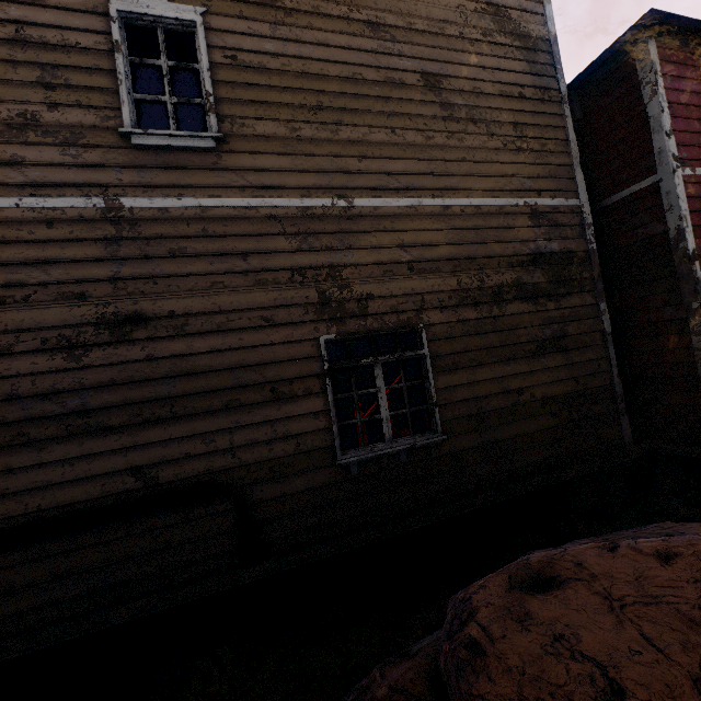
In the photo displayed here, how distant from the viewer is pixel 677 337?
5199mm

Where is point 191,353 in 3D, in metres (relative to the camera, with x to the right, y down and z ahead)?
(-1.71, 0.03, 3.77)

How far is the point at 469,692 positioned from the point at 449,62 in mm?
6795

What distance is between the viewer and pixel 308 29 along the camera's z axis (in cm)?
452

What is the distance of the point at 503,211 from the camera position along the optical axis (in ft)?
17.0

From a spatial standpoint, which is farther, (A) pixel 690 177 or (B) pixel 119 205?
(A) pixel 690 177

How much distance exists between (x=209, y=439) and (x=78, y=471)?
120 centimetres

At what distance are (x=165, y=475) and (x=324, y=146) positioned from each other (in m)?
4.27

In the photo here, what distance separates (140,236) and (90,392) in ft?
5.54

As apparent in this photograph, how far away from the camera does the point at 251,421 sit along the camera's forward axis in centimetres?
389

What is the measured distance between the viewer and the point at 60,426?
338cm

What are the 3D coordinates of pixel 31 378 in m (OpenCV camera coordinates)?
(-3.05, 0.27, 3.34)

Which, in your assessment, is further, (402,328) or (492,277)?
(492,277)

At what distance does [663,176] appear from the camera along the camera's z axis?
16.7 feet

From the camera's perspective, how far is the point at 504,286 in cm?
510

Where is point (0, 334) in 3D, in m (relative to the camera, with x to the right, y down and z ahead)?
(-3.30, -0.15, 3.30)

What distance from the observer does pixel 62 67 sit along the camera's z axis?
3.65 metres

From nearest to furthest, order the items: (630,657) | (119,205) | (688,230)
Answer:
(630,657)
(119,205)
(688,230)

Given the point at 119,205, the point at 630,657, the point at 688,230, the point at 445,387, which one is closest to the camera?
the point at 630,657

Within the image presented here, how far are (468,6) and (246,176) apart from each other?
458 centimetres

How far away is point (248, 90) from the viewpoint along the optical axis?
4.21 meters

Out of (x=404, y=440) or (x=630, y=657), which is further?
(x=404, y=440)

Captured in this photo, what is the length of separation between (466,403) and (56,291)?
190 inches
